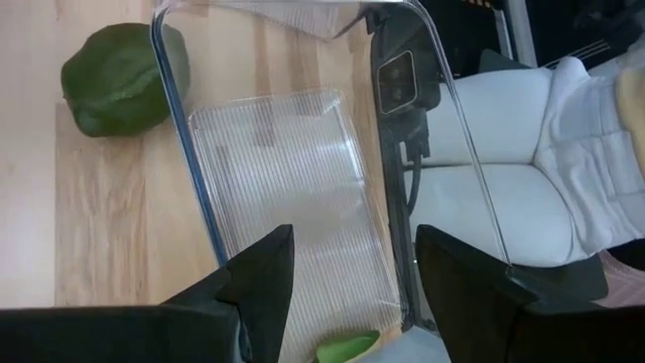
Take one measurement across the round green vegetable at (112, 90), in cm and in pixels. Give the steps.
Actual span ≈ 6.0 cm
Edge pixels: (98, 30), (124, 135)
Span in the image = √((124 − 98)² + (135 − 30)²) = 108 px
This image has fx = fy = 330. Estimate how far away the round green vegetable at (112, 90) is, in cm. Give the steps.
Distance = focal length × actual span / span in the image = 330 × 6.0 / 108 = 18.3 cm
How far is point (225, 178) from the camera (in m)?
0.23
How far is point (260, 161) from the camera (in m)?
0.24
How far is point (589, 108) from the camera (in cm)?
56.2
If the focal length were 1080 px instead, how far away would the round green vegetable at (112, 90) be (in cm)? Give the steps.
Distance = focal length × actual span / span in the image = 1080 × 6.0 / 108 = 60.0 cm
